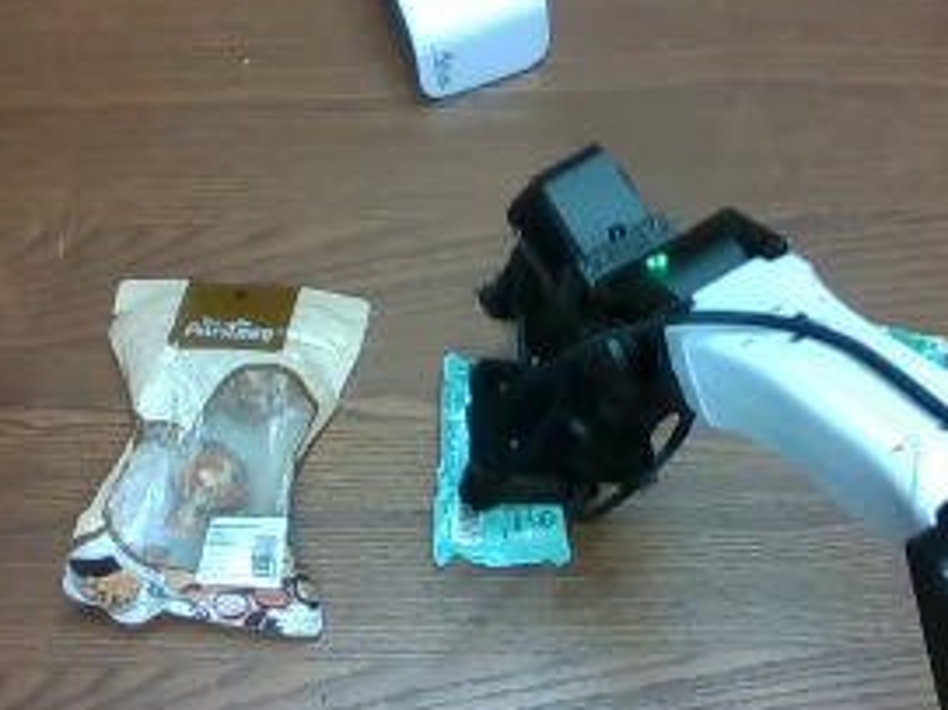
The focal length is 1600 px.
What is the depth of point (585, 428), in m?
0.775
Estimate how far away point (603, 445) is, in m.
0.782
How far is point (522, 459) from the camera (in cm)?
79.7
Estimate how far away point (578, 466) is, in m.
0.802
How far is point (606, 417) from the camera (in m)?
0.763
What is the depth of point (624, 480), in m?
0.825
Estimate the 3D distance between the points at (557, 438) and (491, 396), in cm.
4.1
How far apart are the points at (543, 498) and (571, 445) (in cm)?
4.2
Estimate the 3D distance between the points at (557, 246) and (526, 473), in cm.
11.8
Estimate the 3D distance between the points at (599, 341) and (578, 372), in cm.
10.0
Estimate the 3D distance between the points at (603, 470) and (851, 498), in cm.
24.9
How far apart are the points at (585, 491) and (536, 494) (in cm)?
3.6
